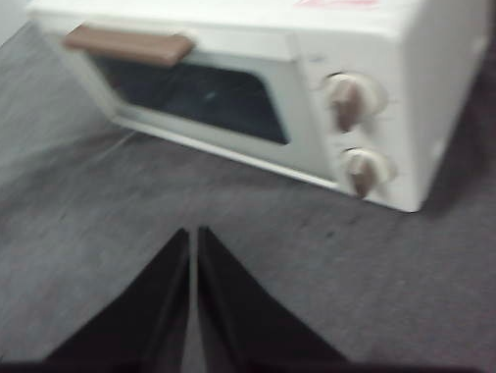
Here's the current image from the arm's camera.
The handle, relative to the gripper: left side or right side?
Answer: left
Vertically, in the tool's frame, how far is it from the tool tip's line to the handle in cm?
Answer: 1.3 up
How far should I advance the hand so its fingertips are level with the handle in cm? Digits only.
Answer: 22.6
